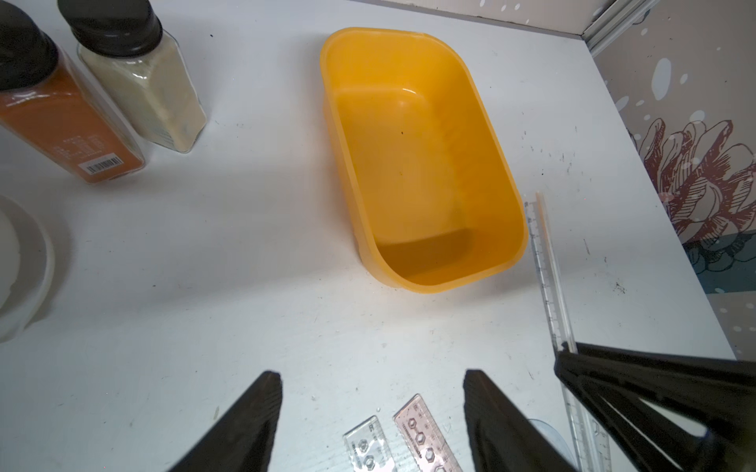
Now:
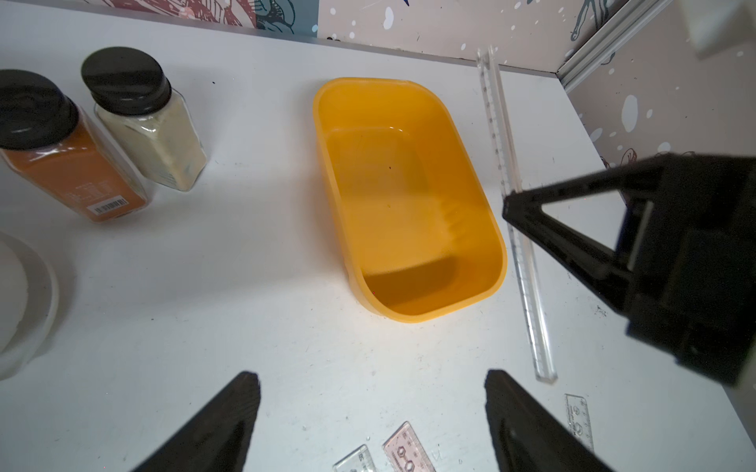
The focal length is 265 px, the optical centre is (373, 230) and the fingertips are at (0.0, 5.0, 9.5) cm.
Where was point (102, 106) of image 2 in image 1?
[85, 45]
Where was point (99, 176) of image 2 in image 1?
[88, 129]
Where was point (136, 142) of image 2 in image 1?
[127, 91]
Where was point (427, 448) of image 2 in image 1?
[439, 420]
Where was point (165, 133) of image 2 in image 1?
[158, 82]
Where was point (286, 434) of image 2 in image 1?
[295, 404]
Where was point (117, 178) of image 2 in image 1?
[108, 133]
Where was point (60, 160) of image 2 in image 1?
[41, 106]
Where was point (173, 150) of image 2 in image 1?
[167, 103]
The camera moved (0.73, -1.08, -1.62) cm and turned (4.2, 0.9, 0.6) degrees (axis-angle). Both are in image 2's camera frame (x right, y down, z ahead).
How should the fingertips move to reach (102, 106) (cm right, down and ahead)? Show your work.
Match in image 1: (85, 45)
Lens distortion: small
Corrected for the turn = (85, 45) rotated by (-4.2, -0.9, -0.6) degrees = (88, 73)
Parallax in y = 73 - 106 = -33 px
Pixels from centre = 73 - 230 = -157 px
Depth = (focal length × move down - pixels from centre × move ahead) / parallax = (265 × (-1.08) - (-157) × (-1.62)) / (-33) = (-286.2 - 254.34) / (-33) = -540.54 / (-33) = 16.4 cm
Right of the camera ≈ -16.8 cm
Down from the camera ≈ -7.2 cm
Offset = (right, down, depth) - fingertips = (-16.8, -7.2, 16.4) - (0.0, 5.0, 9.5) = (-16.8, -12.2, 6.9) cm
Between the fingers? no
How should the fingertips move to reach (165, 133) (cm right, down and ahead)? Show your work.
Match in image 1: (158, 82)
Lens distortion: small
Corrected for the turn = (158, 82) rotated by (-4.2, -0.9, -0.6) degrees = (158, 107)
Parallax in y = 107 - 133 = -26 px
Pixels from centre = 107 - 230 = -123 px
Depth = (focal length × move down - pixels from centre × move ahead) / parallax = (265 × (-1.08) - (-123) × (-1.62)) / (-26) = (-286.2 - 199.26) / (-26) = -485.46 / (-26) = 18.7 cm
Right of the camera ≈ -14.7 cm
Down from the camera ≈ -6.4 cm
Offset = (right, down, depth) - fingertips = (-14.7, -6.4, 18.7) - (0.0, 5.0, 9.5) = (-14.7, -11.4, 9.2) cm
Between the fingers? no
